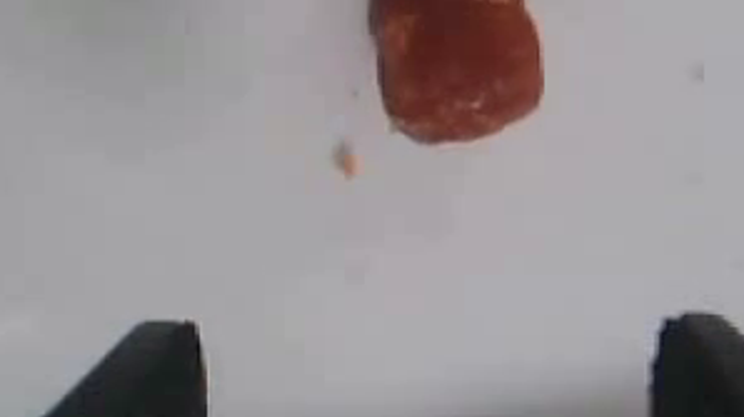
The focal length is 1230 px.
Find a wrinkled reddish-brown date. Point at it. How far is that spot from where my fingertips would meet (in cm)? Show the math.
Where the fingertips would meet: pixel (436, 411), depth ~ 12.0 cm
Wrinkled reddish-brown date: pixel (450, 21), depth ~ 13.9 cm
Forward = object depth - fingertip depth = 13.9 - 12.0 = 1.9 cm
Right of the fingertips ~ 0.2 cm
Down from the fingertips ~ -3.9 cm
Total distance = sqrt(forward**2 + right**2 + down**2) = sqrt(1.9**2 + 0.2**2 + (-3.9)**2) = 4.3 cm
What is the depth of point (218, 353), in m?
0.156
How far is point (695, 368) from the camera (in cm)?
10.4
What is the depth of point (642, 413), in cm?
17.3
